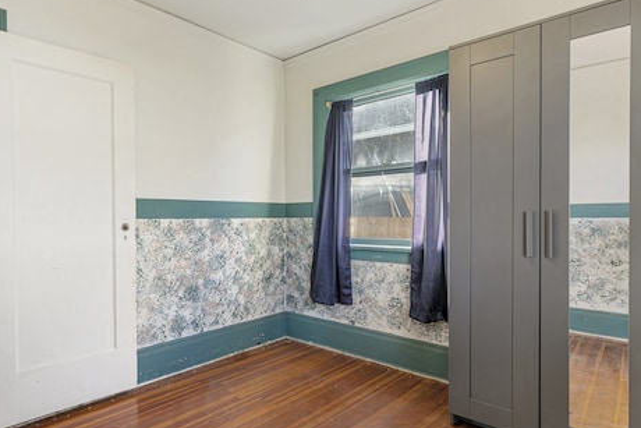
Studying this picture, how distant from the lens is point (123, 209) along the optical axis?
8.55 ft

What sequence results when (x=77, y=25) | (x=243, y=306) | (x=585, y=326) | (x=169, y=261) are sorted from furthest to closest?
(x=243, y=306) → (x=169, y=261) → (x=77, y=25) → (x=585, y=326)

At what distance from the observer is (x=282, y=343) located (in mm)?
3793

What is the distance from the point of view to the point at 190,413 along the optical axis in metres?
2.39

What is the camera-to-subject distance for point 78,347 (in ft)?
7.76

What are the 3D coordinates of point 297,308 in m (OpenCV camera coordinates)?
(-0.24, 0.93, 3.88)

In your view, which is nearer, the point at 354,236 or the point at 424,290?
the point at 424,290

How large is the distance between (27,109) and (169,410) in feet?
6.60

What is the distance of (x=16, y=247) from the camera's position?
2.10 meters

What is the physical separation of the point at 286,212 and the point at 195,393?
1.90m

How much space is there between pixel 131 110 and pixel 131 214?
28.2 inches

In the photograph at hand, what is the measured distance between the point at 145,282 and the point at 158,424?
3.18 ft

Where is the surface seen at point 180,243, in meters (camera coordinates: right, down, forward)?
(-1.10, 0.23, 3.01)

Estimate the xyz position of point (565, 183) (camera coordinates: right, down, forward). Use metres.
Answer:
(1.18, -0.15, 2.11)

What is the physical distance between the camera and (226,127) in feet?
11.2

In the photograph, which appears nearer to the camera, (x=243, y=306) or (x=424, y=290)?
(x=424, y=290)

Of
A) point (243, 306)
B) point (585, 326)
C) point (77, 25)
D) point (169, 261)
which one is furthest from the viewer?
point (243, 306)

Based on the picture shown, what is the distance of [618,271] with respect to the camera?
79.7 inches

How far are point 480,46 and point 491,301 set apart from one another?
1.41 m

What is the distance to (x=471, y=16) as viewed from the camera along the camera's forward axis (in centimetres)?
291

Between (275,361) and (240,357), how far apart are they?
1.03 ft

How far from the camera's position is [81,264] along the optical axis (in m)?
2.39

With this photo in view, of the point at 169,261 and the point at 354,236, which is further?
the point at 354,236
